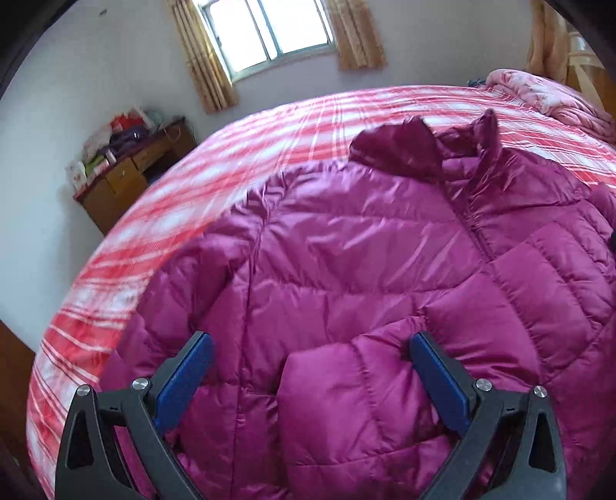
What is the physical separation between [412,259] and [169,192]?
546 mm

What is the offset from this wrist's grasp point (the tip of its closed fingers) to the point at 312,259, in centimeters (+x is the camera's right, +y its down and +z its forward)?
(0.1, -3.8, 0.8)

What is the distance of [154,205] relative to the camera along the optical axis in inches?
17.37

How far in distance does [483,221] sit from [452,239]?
0.04 metres

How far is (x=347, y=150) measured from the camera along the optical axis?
32.8 cm

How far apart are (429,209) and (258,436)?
7.32 inches

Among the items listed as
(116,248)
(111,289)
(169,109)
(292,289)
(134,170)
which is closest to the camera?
(292,289)

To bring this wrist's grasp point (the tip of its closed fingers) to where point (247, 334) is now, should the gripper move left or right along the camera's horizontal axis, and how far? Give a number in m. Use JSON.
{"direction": "left", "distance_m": 0.030}

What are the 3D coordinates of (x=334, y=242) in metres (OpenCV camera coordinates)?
(0.015, -0.014, 0.147)

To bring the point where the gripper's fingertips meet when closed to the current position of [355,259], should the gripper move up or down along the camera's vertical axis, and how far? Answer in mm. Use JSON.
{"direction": "up", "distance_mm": 38}

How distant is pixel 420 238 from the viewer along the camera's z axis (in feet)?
0.48

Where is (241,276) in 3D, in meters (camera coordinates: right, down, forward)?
(-0.040, 0.007, 0.133)

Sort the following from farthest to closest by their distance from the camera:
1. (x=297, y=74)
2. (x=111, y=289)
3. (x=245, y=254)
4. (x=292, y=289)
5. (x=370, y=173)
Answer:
(x=297, y=74)
(x=111, y=289)
(x=370, y=173)
(x=245, y=254)
(x=292, y=289)

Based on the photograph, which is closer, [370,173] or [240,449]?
[240,449]

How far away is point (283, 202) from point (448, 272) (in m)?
0.13

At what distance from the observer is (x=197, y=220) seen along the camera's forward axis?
314 millimetres

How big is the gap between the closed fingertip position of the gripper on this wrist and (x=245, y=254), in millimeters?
61

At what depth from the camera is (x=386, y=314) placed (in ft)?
0.37

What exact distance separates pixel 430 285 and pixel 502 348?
2.19 inches

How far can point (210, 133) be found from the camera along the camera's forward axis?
185.7 cm

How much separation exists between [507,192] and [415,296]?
144 mm

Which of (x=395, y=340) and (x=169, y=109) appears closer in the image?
(x=395, y=340)

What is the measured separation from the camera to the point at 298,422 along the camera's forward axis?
0.253 ft

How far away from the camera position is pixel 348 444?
2.66 inches

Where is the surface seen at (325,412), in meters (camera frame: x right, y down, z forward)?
(0.006, 0.056, 0.078)

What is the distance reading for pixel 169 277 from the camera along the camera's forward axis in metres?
0.14

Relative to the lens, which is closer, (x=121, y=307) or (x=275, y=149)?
(x=121, y=307)
